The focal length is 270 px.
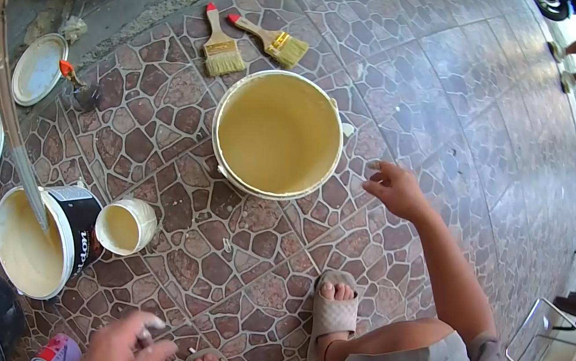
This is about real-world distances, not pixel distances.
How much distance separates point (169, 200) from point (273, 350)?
40.7 centimetres

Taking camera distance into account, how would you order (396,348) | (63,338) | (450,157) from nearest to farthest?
(396,348), (63,338), (450,157)

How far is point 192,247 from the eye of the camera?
0.497 metres

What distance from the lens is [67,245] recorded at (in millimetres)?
283

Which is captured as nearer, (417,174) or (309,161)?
(309,161)

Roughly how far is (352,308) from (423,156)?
412 millimetres

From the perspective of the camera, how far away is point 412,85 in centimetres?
62.9

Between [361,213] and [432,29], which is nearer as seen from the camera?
[361,213]

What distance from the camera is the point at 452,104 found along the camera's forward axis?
2.188 feet

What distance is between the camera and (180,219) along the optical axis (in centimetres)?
49.1

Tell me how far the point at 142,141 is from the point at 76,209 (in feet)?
0.619

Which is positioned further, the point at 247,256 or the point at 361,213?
the point at 361,213

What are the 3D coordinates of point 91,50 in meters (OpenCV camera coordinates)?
(-0.409, -0.295, 0.416)

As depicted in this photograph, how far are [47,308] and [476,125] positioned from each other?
129.9cm

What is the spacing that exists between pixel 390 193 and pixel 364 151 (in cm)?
21.5

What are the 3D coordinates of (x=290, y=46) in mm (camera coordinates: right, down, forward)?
(9, -287, 531)

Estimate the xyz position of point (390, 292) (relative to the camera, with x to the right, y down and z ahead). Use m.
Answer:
(0.266, 0.277, 0.613)

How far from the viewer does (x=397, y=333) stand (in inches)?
9.81

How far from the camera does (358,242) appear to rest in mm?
589

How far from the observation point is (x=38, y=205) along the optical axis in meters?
0.253

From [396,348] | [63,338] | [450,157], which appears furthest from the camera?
[450,157]

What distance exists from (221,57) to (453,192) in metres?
0.678

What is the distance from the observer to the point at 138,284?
0.464 meters
